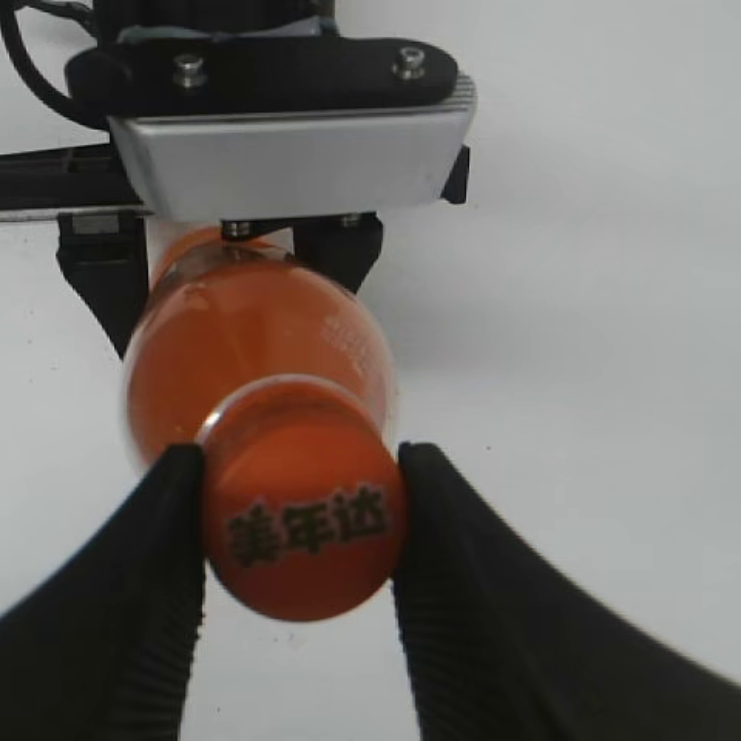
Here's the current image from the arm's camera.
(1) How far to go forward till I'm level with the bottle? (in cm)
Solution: roughly 1.8 centimeters
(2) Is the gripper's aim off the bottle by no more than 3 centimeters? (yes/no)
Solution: yes
